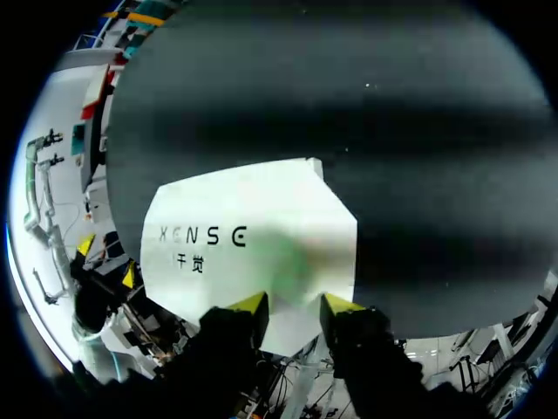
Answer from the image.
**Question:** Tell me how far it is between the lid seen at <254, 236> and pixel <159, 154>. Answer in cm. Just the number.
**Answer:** 25.2

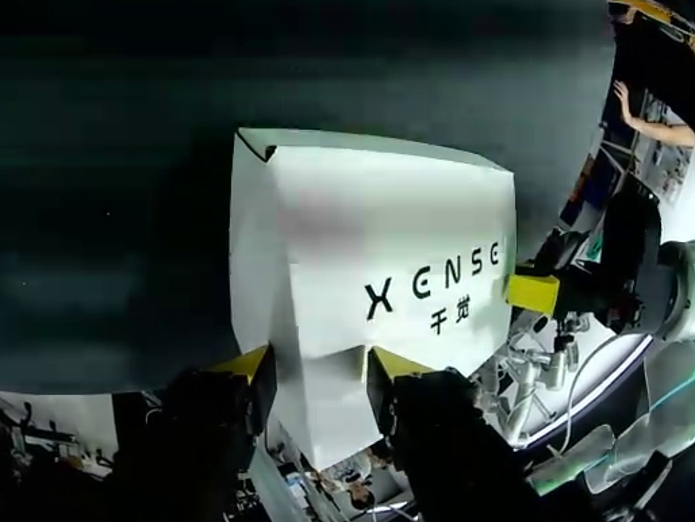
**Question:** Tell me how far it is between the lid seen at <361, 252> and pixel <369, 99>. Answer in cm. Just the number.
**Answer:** 9.2

